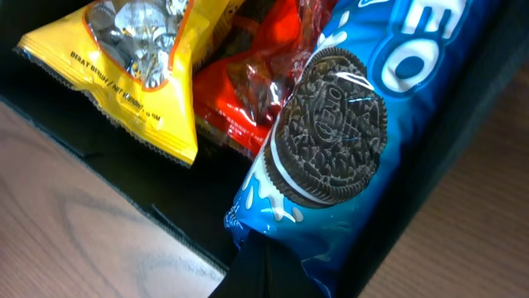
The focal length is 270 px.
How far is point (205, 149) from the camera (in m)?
0.14
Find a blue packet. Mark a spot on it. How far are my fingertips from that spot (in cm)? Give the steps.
Where the fingertips would meet: pixel (261, 246), depth ≈ 9.5 cm
Blue packet: pixel (395, 44), depth ≈ 7.7 cm
Ahead = object depth - fingertip depth = 7.7 - 9.5 = -1.8 cm
Right of the fingertips ≈ 3.9 cm
Down from the fingertips ≈ -6.5 cm
Total distance = √(ahead² + right² + down²) = √((-1.8)² + 3.9² + (-6.5)²) = 7.8 cm
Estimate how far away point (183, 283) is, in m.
0.20
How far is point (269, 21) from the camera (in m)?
0.13
